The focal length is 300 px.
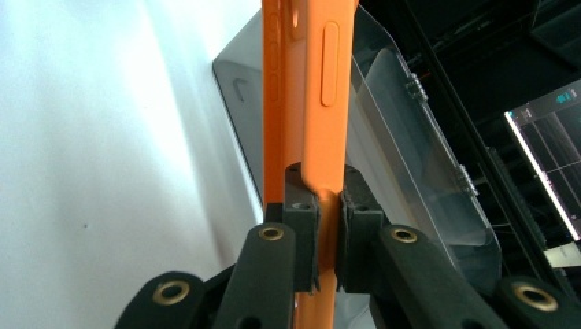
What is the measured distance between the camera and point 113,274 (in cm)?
12.2

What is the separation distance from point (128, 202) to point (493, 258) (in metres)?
0.276

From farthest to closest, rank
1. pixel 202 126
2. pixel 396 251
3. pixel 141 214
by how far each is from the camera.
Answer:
pixel 202 126 > pixel 141 214 > pixel 396 251

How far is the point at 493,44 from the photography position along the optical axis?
5.040ft

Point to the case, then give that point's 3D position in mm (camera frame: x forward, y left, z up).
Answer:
(310, 103), at (76, -5, 15)

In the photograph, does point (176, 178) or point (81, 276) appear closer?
point (81, 276)

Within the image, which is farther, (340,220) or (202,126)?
(202,126)

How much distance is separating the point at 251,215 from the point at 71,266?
0.323 feet

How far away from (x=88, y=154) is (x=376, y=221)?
130mm

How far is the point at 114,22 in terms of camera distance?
0.580 ft

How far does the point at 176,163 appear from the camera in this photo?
16.7 centimetres

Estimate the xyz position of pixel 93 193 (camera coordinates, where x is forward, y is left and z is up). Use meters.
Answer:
(0.129, 0.086, -0.013)

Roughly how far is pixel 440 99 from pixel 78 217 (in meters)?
1.179

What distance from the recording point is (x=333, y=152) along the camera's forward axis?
0.079 m

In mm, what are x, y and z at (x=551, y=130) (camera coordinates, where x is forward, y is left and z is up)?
(1256, -1110, 142)

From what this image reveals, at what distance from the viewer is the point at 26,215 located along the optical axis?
110 millimetres

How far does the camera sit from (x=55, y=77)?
138 mm

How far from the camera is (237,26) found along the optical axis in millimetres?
282
